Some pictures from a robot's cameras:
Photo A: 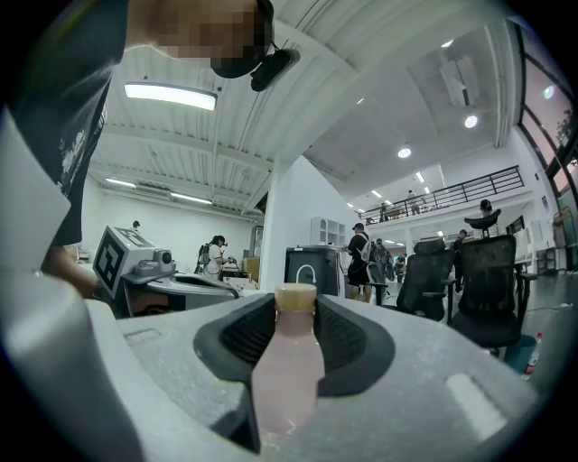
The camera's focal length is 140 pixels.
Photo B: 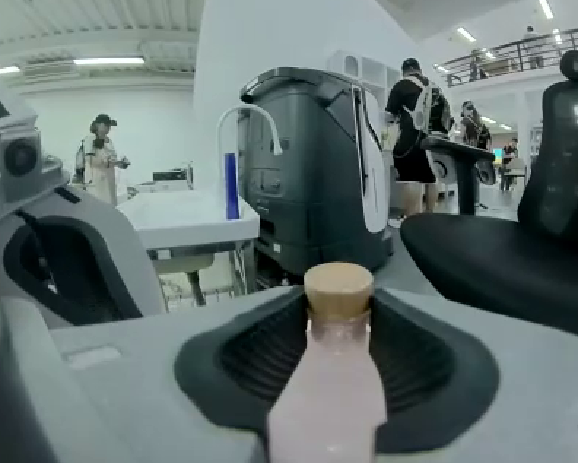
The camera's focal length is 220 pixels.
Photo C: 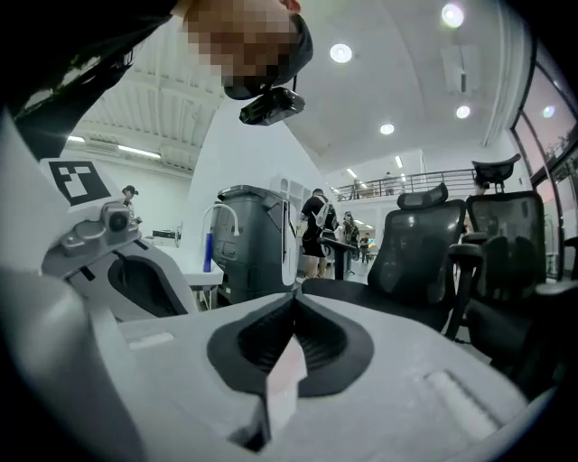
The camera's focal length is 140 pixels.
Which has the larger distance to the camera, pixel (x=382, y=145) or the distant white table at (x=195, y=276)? pixel (x=382, y=145)
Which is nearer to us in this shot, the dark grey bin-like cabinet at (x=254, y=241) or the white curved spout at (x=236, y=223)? white curved spout
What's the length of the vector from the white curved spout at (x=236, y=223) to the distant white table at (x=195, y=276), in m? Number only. 0.40
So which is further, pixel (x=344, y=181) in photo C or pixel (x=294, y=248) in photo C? pixel (x=344, y=181) in photo C
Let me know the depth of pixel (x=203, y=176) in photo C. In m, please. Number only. 1.14
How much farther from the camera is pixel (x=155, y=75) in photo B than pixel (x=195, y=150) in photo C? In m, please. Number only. 0.65
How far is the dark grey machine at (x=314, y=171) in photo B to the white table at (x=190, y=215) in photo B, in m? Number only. 0.51
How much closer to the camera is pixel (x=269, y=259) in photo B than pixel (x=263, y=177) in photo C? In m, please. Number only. 1.34
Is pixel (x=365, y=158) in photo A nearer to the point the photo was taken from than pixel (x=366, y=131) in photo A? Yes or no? no
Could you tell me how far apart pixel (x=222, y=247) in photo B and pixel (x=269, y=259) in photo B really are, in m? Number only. 0.58
